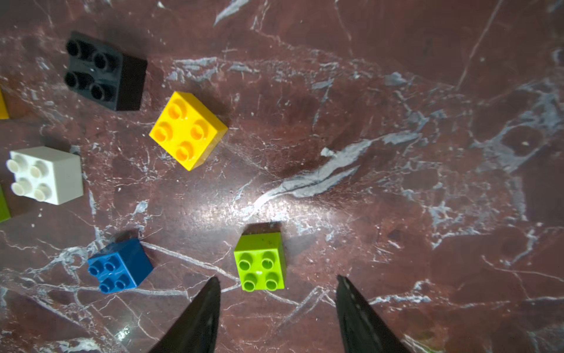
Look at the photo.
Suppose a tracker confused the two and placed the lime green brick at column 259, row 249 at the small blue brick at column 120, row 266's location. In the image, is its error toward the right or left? Left
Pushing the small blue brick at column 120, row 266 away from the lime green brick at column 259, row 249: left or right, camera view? Left
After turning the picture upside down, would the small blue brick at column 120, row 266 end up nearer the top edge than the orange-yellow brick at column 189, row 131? Yes
